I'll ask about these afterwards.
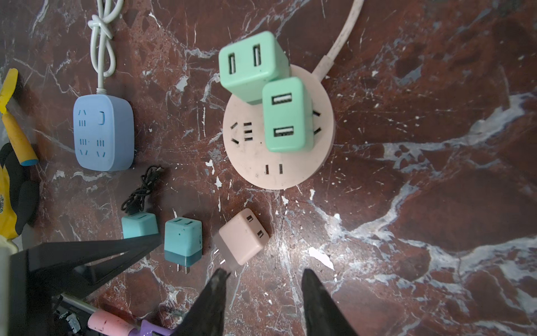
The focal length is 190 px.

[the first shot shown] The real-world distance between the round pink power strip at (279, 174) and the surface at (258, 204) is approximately 5.6 cm.
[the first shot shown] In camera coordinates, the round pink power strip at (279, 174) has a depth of 16.4 cm.
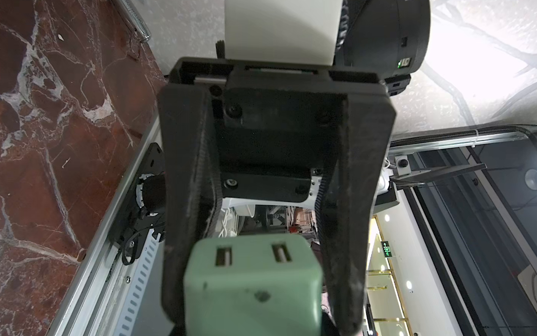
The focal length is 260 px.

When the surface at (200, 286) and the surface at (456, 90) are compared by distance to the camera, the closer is the surface at (200, 286).
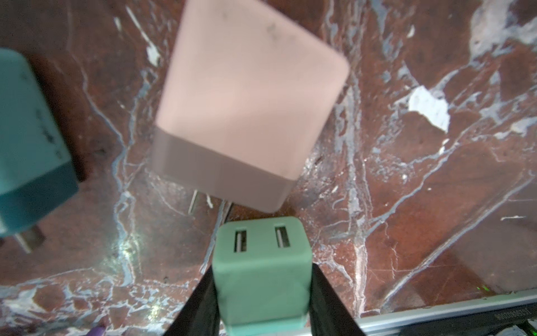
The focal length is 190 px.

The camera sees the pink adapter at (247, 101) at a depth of 4.5 cm.
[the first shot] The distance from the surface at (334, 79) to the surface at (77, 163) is 43.9 cm.
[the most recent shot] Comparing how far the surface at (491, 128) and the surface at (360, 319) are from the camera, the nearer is the surface at (491, 128).
